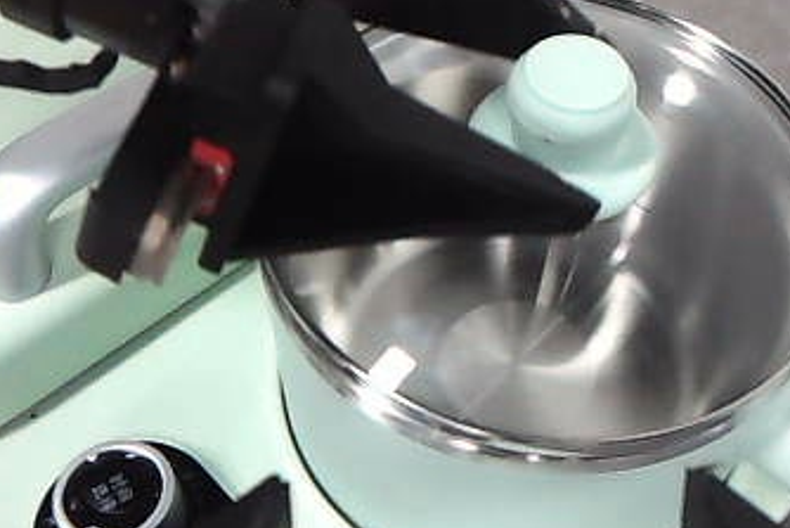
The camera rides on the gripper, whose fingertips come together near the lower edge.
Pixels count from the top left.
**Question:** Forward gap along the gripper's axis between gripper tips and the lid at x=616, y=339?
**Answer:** about 8.3 in

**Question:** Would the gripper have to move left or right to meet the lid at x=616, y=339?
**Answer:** right

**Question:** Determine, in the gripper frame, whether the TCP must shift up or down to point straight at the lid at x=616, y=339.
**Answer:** down

